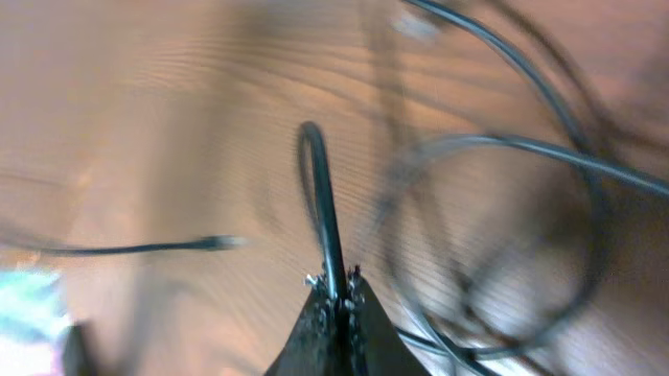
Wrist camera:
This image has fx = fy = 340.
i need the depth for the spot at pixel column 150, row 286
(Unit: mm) 389mm
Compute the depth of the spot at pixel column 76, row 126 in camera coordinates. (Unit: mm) 738mm
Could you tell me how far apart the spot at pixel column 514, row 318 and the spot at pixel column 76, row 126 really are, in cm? 89.3cm
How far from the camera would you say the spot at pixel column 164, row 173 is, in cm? 43.5cm
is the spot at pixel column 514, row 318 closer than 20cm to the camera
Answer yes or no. Yes
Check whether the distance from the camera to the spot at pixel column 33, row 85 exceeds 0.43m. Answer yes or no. Yes
